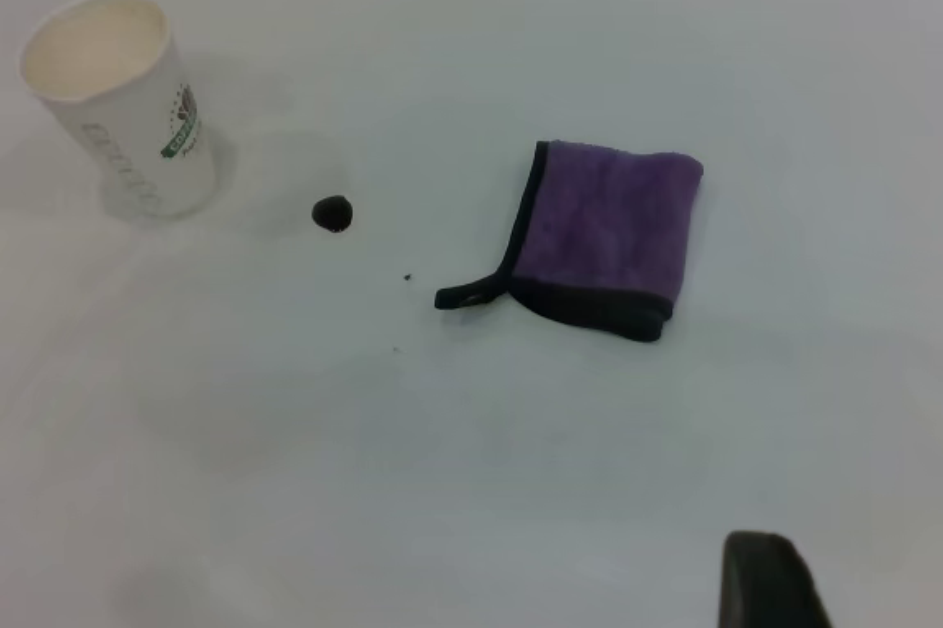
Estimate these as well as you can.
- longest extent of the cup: 134 millimetres
